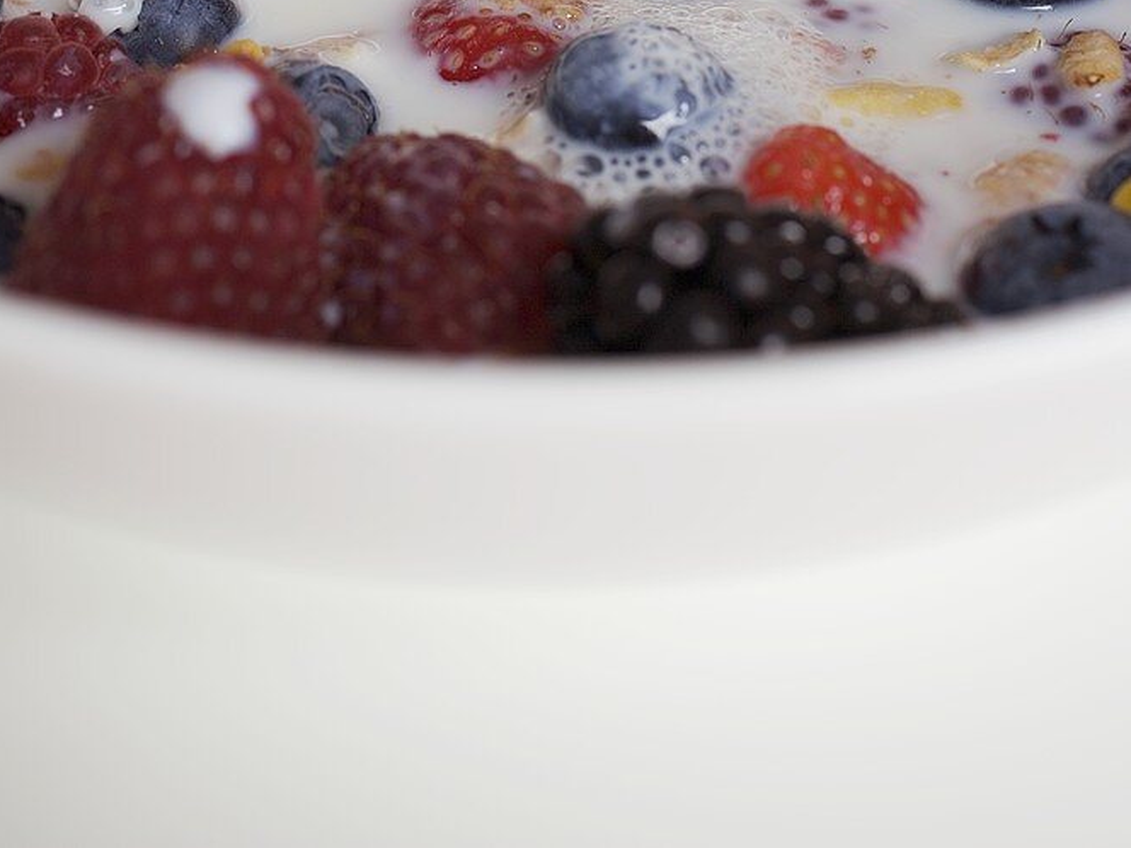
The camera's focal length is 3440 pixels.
gripper aperture needed for the red raspberry at 186,206, in inches? -> 0.8
From this vantage point, how far off is the blueberry at 632,85, in inches? -> 10.2
The blueberry at 632,85 — how long is it, in inches? -> 0.5
Looking at this picture, how long is the blackberry at 723,281, in inches? -> 1.0
